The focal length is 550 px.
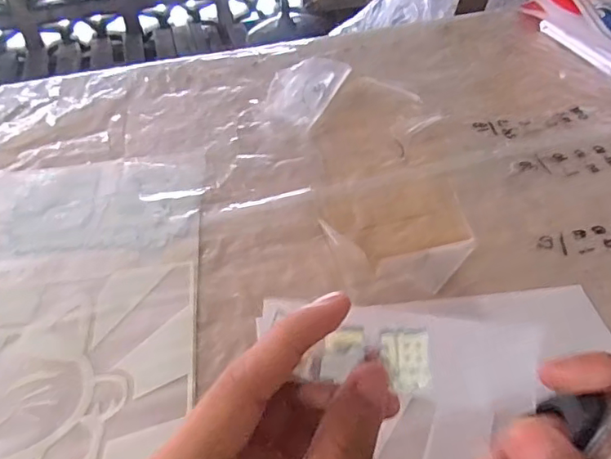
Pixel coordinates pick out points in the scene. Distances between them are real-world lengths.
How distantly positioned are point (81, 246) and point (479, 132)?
1.184 feet

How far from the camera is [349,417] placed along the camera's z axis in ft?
0.61

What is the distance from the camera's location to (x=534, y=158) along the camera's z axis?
0.48m

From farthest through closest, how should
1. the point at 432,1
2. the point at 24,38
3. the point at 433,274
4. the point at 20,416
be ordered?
the point at 24,38 → the point at 432,1 → the point at 433,274 → the point at 20,416

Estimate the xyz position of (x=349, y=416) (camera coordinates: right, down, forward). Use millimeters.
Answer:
(15, 62, 187)

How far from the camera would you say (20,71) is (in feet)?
7.69

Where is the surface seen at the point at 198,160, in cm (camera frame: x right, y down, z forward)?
(-9.7, -6.3, 49.5)

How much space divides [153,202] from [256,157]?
0.330 ft

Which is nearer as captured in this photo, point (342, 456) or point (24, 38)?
point (342, 456)

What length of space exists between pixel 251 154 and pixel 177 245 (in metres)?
0.12

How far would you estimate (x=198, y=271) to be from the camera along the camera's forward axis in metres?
0.40

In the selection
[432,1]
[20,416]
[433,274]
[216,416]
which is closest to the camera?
[216,416]

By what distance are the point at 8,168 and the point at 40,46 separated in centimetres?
219.5

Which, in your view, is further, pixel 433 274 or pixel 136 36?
pixel 136 36

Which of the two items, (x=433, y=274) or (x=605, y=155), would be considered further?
(x=605, y=155)

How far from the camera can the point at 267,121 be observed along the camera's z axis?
0.53m

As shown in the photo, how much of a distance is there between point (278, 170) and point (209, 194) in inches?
2.55

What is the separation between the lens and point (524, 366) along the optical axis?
0.661ft

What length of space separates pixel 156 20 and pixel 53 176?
88.61 inches

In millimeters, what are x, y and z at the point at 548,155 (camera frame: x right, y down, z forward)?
(218, -66, 483)

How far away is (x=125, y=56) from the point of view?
92.32 inches

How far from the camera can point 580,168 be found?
471 millimetres

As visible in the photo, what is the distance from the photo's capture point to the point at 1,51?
234.2 centimetres
